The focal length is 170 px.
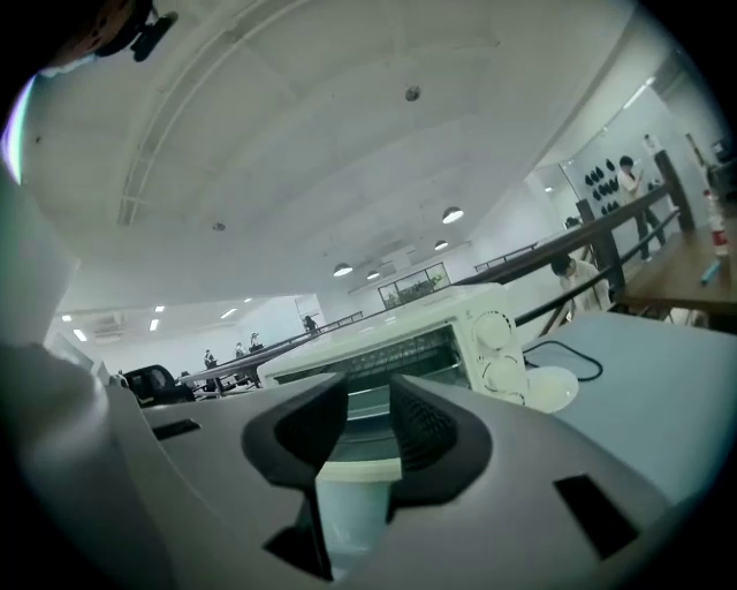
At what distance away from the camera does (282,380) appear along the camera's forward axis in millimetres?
278

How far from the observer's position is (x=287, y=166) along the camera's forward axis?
2.22m

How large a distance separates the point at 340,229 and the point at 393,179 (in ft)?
5.75

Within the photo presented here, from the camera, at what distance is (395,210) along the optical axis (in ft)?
13.55

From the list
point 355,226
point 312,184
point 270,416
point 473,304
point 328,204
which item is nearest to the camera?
point 270,416

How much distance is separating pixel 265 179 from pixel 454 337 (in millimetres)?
3270

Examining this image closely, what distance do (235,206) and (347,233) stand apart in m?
2.66

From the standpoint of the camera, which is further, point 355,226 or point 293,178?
point 355,226

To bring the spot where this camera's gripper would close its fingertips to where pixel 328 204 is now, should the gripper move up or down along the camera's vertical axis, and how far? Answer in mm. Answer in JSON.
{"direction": "up", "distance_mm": 1895}

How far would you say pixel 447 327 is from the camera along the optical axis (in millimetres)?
216

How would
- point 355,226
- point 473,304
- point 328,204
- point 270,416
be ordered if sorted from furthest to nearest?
point 355,226 → point 328,204 → point 473,304 → point 270,416

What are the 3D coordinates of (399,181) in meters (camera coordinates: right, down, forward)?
(0.614, -2.367, 3.309)

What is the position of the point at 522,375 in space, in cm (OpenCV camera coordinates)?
(20.5, 11.1, 17.8)

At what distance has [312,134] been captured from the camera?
6.240ft

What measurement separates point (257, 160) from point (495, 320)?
314.6 cm

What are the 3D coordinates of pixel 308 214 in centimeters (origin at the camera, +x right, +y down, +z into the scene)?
(-130.9, -165.2, 339.2)

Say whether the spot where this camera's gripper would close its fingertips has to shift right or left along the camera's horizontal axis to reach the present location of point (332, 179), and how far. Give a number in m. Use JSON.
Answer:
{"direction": "left", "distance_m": 0.683}

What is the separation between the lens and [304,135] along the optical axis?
187.1 centimetres

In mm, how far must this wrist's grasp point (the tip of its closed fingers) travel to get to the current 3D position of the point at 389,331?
117

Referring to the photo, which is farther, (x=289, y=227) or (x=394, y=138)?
(x=289, y=227)

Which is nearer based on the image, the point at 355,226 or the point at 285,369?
the point at 285,369

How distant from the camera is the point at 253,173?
204.8 cm

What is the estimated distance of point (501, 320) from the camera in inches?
7.03

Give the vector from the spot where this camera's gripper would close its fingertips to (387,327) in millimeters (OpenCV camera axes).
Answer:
(29, -8, 115)

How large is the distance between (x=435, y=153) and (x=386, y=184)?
119.6cm

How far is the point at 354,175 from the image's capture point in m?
2.91

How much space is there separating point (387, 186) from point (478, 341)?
12.972 ft
